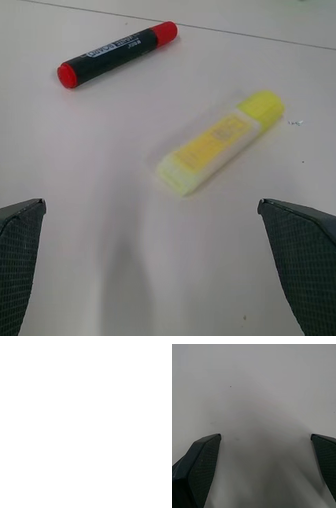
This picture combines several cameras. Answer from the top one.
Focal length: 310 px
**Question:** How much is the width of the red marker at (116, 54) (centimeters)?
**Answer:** 1.7 cm.

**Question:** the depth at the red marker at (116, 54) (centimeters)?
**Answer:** 23.2 cm.

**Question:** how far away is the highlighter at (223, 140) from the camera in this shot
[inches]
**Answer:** 7.5 in.

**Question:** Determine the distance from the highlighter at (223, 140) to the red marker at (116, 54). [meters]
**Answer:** 0.106 m.

